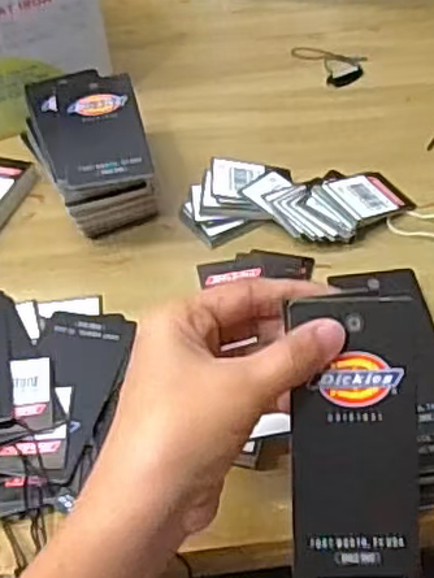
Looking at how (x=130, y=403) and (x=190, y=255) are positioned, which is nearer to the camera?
(x=130, y=403)

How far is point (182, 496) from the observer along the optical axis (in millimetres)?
260

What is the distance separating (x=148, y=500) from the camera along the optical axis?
0.255m

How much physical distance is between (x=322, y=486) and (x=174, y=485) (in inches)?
2.82

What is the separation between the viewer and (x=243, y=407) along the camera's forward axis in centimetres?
27.4

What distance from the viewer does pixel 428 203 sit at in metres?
0.496

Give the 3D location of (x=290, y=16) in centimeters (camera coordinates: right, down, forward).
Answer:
(6.3, -22.9, 67.6)

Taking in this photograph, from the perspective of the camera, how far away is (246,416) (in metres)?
0.274

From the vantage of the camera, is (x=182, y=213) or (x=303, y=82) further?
(x=303, y=82)

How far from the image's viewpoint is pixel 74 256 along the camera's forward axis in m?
0.485

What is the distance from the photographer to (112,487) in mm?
259

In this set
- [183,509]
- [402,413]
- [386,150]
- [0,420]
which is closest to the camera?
[183,509]

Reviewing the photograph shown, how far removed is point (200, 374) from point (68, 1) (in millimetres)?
346

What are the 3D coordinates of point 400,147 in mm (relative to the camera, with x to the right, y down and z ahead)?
(125, -96, 537)

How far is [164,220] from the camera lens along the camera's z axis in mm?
496

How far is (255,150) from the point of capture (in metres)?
0.537

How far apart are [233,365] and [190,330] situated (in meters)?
0.022

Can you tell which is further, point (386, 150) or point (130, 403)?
point (386, 150)

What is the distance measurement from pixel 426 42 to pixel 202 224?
0.277 meters

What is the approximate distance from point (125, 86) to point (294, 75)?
0.151 metres

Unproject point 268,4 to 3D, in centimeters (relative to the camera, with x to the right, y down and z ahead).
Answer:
(4.5, -24.4, 69.2)

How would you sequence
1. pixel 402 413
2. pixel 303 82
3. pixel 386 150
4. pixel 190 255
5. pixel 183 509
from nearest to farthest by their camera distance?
1. pixel 183 509
2. pixel 402 413
3. pixel 190 255
4. pixel 386 150
5. pixel 303 82

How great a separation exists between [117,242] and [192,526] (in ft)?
0.810
